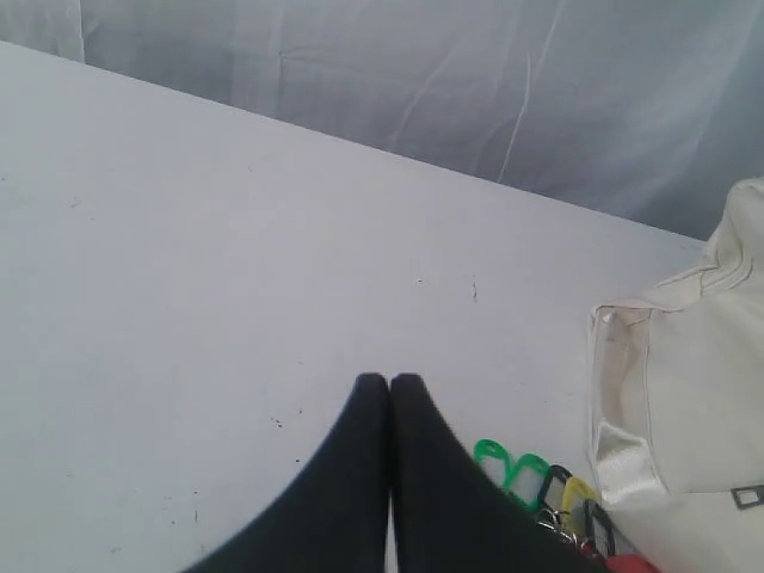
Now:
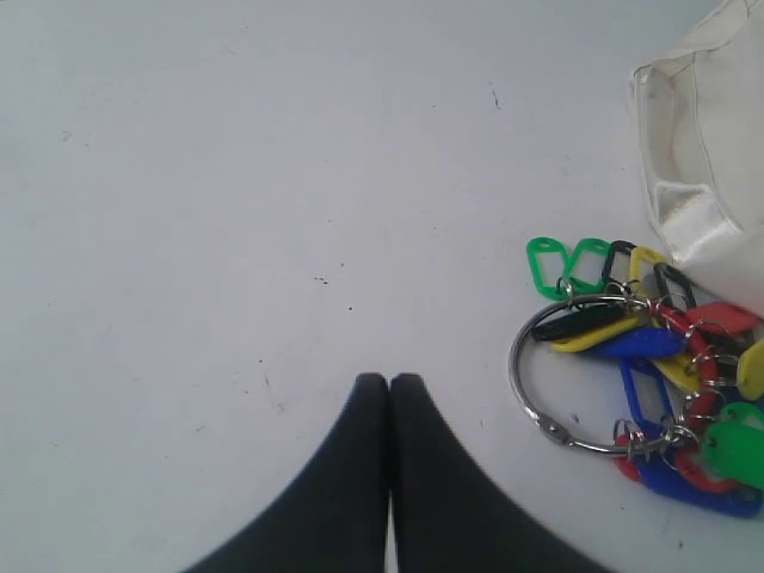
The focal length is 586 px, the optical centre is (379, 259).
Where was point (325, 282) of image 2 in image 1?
[280, 425]
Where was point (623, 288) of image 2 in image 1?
[555, 516]
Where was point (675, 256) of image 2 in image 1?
[604, 495]
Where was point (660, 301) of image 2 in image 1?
[585, 541]
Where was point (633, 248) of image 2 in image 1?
[569, 477]
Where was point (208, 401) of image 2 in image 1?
[130, 522]
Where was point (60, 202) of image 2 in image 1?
[47, 267]
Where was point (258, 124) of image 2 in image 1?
[257, 248]
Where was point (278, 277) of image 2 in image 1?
[236, 407]
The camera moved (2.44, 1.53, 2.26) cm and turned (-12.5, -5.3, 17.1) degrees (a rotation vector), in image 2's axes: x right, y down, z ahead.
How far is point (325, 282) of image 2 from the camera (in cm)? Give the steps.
Same point in image 1: (280, 425)
Lens distortion: small
Corrected for the turn = (280, 425) rotated by (12.5, 5.3, -17.1) degrees = (369, 307)
Parallax in x = 369 − 325 = 44 px
Pixels from centre = 369 − 379 = -10 px
Depth = (focal length × move right − pixels from centre × move ahead) ÷ parallax = (586 × 2.44 − (-10) × 2.26) ÷ 44 = (1429.84 − (-22.6)) ÷ 44 = 1452.44 ÷ 44 = 33.0 cm
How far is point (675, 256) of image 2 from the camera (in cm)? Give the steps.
Same point in image 1: (604, 495)
Lens distortion: small
Corrected for the turn = (604, 495) rotated by (12.5, 5.3, -17.1) degrees = (697, 283)
Parallax in y = 283 − 256 = 27 px
Pixels from centre = 283 − 259 = 24 px
Depth = (focal length × move down − pixels from centre × move ahead) ÷ parallax = (586 × 1.53 − 24 × 2.26) ÷ 27 = (896.58 − 54.24) ÷ 27 = 842.34 ÷ 27 = 31.2 cm
